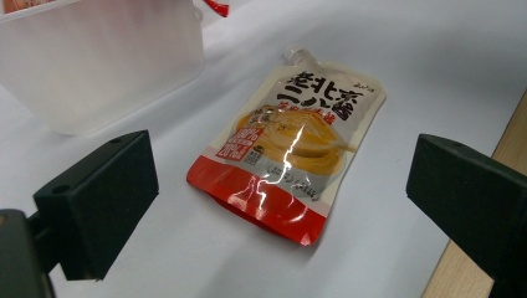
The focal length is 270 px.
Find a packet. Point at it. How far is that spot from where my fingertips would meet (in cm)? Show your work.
Where the fingertips would meet: at (287, 153), depth: about 11.2 cm
Packet: at (271, 165), depth: about 16.1 cm
Forward = object depth - fingertip depth = 16.1 - 11.2 = 4.9 cm
Right of the fingertips: about -0.5 cm
Down from the fingertips: about 0.8 cm
Distance = sqrt(forward^2 + right^2 + down^2) = sqrt(4.9^2 + (-0.5)^2 + 0.8^2) = 5.0 cm
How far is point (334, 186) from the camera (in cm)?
16.8
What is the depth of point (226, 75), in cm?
24.6
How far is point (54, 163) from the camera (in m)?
0.188
